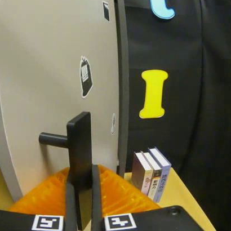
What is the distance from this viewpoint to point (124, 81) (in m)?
0.406

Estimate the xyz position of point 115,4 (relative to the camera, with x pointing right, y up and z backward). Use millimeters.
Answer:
(11, 283, -345)

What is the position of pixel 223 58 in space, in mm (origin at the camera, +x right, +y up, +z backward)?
(637, 338, -886)

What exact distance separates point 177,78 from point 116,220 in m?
1.060

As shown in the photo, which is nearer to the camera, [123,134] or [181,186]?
[123,134]

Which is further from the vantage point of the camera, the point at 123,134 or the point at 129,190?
the point at 123,134

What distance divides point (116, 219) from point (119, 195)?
2.8 centimetres

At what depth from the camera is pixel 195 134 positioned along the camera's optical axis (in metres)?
1.164

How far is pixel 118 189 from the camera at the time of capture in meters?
0.108

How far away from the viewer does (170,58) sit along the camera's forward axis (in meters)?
0.975

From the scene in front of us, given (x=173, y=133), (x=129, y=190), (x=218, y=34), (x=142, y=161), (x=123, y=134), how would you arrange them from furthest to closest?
(x=173, y=133)
(x=218, y=34)
(x=142, y=161)
(x=123, y=134)
(x=129, y=190)

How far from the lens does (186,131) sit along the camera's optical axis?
1163 millimetres

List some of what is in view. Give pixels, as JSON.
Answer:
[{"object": "black upright handle", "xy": [78, 143]}]

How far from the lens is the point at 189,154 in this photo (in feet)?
4.017

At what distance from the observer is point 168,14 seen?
2.889 feet

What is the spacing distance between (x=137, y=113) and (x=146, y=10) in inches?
26.33

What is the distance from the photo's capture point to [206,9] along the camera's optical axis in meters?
0.883

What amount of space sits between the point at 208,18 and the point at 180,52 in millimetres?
340
